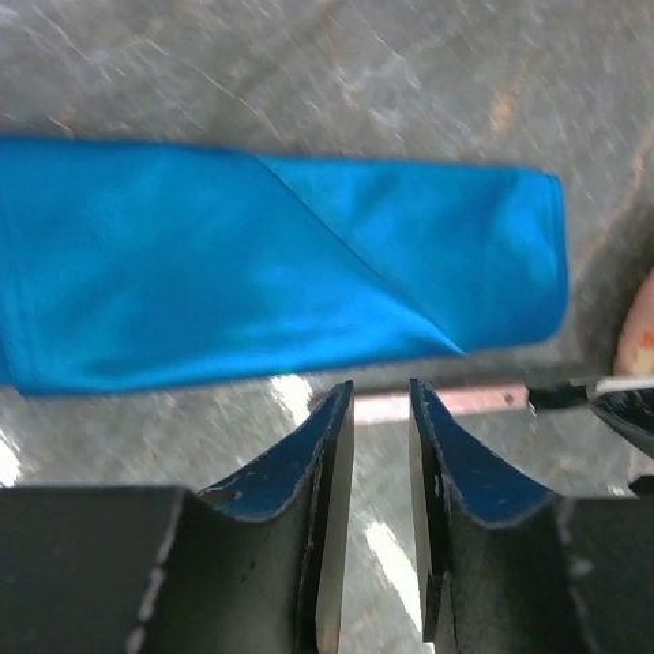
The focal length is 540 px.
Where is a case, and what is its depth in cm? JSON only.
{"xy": [258, 260], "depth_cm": 19.7}
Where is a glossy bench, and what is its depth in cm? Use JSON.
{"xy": [353, 56], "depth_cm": 22.6}
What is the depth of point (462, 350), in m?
0.26
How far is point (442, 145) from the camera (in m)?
0.25
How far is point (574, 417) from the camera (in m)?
0.34
